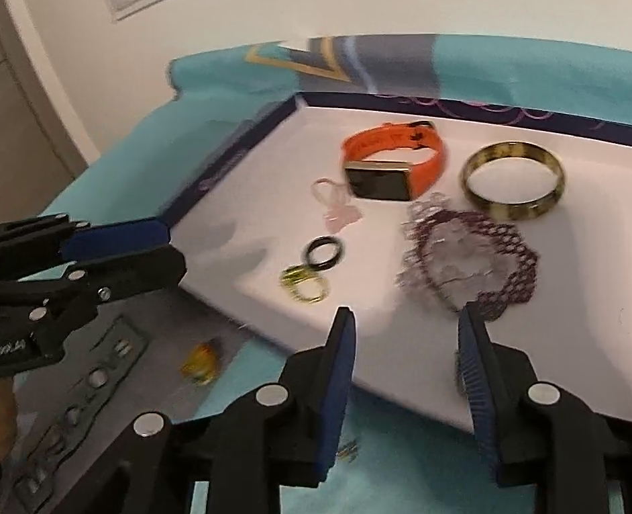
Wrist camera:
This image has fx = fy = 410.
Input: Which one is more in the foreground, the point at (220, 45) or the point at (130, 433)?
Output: The point at (130, 433)
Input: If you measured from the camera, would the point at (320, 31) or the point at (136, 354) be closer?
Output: The point at (136, 354)
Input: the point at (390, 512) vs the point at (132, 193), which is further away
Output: The point at (132, 193)
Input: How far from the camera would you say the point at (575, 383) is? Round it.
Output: Roughly 14 cm
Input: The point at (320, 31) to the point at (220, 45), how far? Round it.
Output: Roughly 18 cm
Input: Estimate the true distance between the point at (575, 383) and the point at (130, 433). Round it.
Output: Roughly 15 cm
